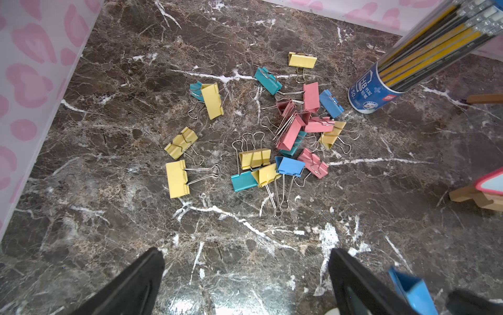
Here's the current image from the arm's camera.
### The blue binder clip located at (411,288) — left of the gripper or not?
Nope.

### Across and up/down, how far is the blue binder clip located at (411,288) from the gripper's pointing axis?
Right by 0.140 m and down by 0.071 m.

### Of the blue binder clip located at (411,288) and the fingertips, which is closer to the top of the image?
The fingertips.

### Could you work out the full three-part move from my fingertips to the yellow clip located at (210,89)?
Left by 0.054 m, up by 0.053 m and forward by 0.224 m.

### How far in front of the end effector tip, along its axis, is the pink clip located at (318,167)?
0.196 m.

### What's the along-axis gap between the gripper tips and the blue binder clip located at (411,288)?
0.023 m.

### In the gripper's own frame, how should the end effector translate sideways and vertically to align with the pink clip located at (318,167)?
Right by 0.124 m and down by 0.062 m.

